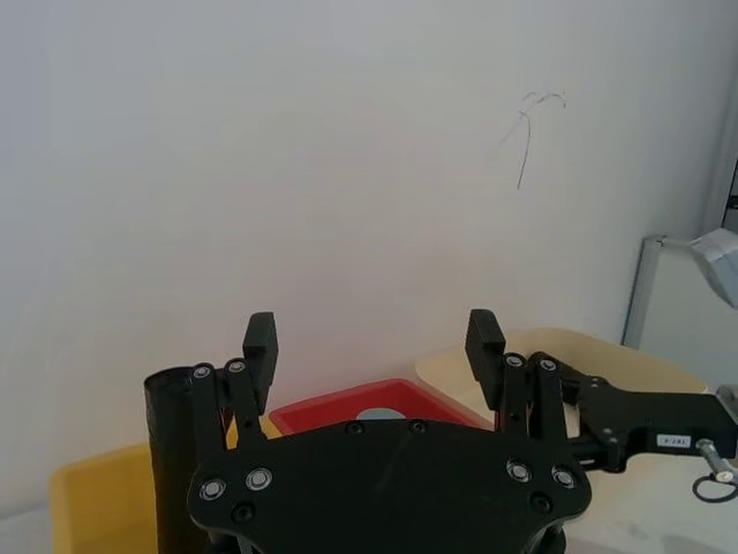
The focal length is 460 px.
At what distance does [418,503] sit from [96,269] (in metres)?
0.372

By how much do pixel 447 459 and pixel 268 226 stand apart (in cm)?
39.3

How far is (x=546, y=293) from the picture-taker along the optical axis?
0.813 meters

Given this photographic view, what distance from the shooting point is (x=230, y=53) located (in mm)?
419

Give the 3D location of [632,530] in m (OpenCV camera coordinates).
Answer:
(0.281, 0.267, 0.477)

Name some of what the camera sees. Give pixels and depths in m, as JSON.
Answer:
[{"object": "bag", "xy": [171, 461], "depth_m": 0.290}]

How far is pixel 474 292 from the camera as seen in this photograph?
715 millimetres

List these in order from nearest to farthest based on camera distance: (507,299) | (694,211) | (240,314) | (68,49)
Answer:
(68,49) < (240,314) < (507,299) < (694,211)

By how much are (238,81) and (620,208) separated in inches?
30.41

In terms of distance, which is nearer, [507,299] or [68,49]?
[68,49]

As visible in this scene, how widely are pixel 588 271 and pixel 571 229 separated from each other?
117mm

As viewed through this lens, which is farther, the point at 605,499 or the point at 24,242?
the point at 605,499

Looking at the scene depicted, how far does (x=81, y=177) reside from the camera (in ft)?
1.206

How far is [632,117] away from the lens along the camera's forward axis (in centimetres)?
83.6

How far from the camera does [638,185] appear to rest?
2.963ft

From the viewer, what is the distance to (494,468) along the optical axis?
11.2cm

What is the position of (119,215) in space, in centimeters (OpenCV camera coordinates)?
(-21.3, -5.5, 38.6)

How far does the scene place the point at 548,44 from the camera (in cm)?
66.3
